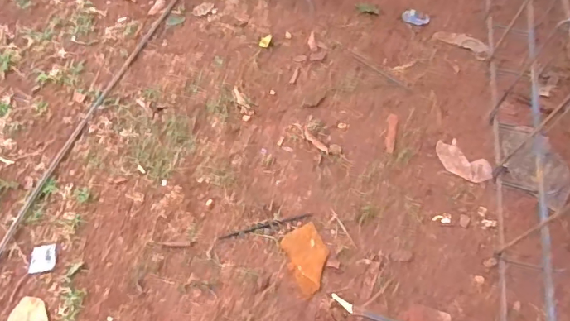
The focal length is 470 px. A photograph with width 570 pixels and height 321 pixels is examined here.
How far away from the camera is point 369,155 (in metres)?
1.05

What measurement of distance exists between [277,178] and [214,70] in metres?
0.35

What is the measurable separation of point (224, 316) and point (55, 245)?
355 mm

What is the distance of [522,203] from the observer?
38.06 inches

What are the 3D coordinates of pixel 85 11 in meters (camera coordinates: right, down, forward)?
(-0.542, -0.404, 1.274)

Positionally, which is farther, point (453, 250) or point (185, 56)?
point (185, 56)

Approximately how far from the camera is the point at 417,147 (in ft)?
3.49

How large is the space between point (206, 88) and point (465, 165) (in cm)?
62.9

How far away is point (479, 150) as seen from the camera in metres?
1.06

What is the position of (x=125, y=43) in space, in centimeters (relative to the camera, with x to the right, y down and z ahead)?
(-41.2, -30.3, 121.2)

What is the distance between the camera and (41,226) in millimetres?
916

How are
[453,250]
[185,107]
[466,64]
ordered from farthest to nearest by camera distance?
[466,64], [185,107], [453,250]

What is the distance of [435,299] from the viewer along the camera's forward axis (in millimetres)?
873

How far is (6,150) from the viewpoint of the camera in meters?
1.01

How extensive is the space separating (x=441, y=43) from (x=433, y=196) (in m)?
0.49

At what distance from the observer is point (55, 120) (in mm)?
1057

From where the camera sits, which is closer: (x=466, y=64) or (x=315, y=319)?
(x=315, y=319)

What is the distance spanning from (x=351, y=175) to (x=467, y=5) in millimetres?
713

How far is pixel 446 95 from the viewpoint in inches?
45.59

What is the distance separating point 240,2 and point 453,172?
2.436ft

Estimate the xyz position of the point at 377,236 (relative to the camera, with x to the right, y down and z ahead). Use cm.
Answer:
(18.6, 15.2, 94.1)

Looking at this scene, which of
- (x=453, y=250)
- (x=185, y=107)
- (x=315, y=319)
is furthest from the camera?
(x=185, y=107)

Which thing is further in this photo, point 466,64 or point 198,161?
point 466,64
